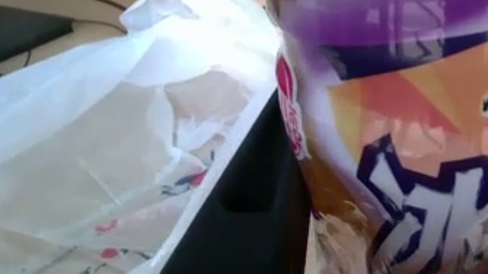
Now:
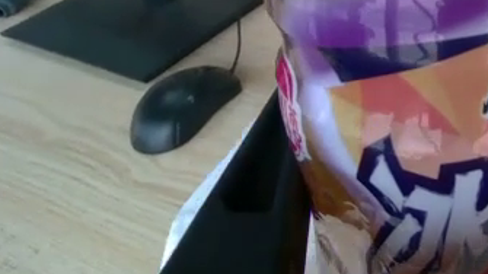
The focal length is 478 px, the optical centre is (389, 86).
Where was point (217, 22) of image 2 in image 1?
[14, 47]
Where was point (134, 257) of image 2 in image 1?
out of view
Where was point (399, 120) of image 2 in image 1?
moved
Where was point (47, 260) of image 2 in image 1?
out of view
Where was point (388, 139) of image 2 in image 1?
moved
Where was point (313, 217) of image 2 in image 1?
on the gripper
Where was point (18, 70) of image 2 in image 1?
out of view
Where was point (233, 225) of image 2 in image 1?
on the gripper
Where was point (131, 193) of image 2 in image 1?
out of view
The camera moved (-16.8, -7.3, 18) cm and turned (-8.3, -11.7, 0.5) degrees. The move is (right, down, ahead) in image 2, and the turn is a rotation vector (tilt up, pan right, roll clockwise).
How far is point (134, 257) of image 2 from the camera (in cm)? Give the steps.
Match in image 1: out of view, so can't triangulate
Estimated depth ≈ 28.3 cm
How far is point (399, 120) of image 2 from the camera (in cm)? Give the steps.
Match in image 1: it moved, so can't triangulate
Estimated depth ≈ 6.9 cm
